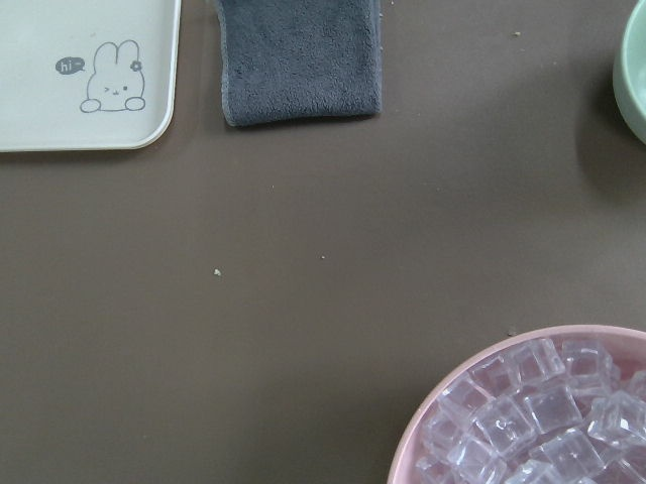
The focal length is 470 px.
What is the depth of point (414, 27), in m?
0.360
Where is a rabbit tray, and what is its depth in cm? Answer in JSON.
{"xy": [88, 65], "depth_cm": 40.3}
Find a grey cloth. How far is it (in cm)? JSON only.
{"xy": [301, 57], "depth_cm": 36.1}
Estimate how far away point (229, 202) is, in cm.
36.8
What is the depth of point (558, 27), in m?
0.342
